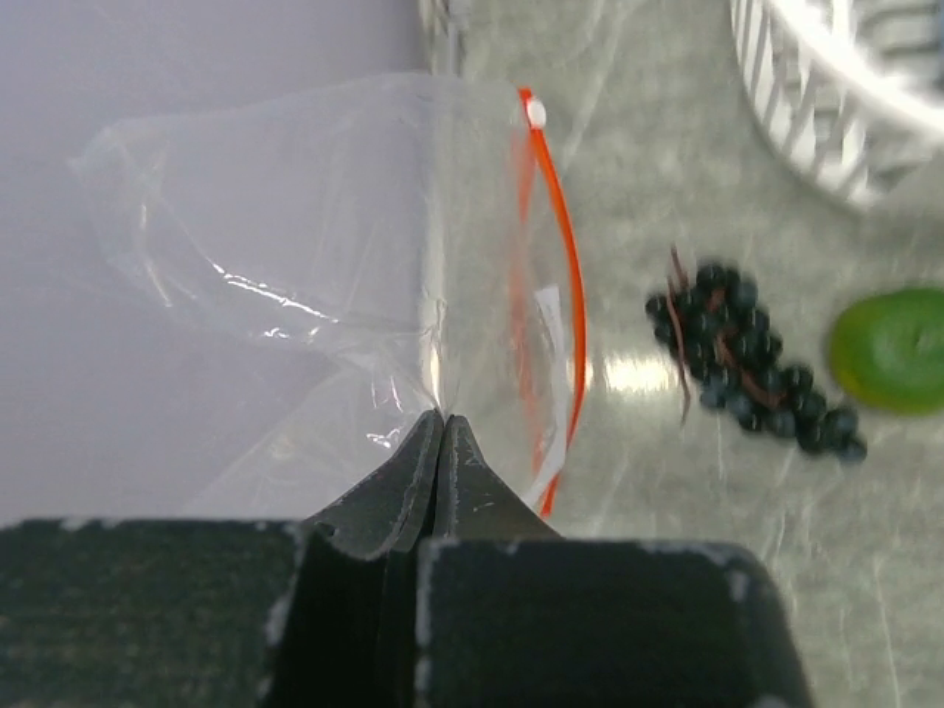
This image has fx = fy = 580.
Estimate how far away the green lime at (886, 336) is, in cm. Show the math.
True span ≈ 6.4 cm
Edges: (886, 294), (886, 409)
Span in the image = 409 - 294 = 115 px
Distance from the camera = focal length · true span / span in the image = 580 · 6.4 / 115 = 32.3 cm
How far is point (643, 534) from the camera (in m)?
0.39
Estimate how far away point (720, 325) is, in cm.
35.4
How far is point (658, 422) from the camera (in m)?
0.39
